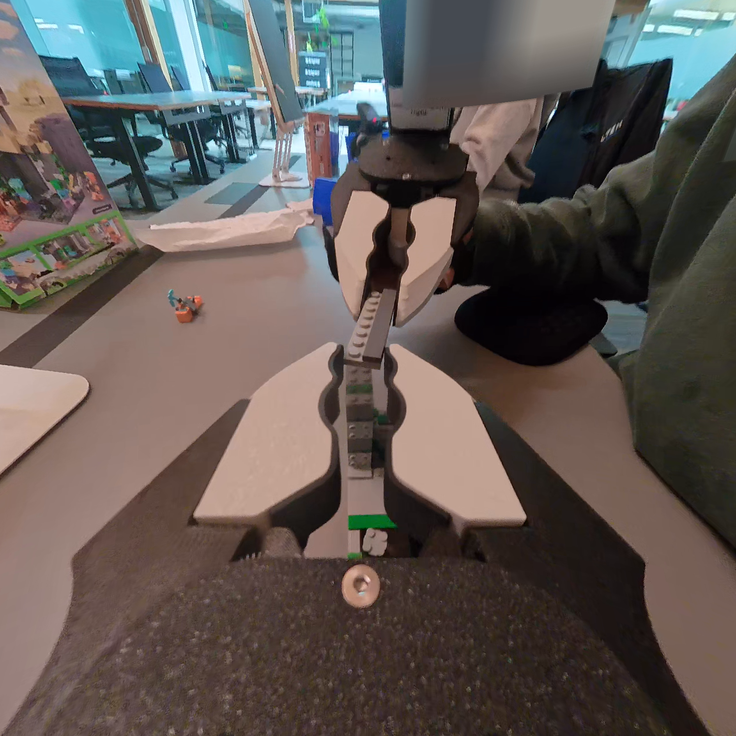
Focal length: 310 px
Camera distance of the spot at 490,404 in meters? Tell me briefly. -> Roughly 0.280 m.
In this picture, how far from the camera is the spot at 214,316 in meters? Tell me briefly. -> I'd say 0.368 m.
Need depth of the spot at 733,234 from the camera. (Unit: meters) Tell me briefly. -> Roughly 0.202 m from the viewpoint.
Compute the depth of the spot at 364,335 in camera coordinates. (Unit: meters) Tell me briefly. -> Looks like 0.143 m.
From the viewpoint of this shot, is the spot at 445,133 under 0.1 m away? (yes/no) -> no
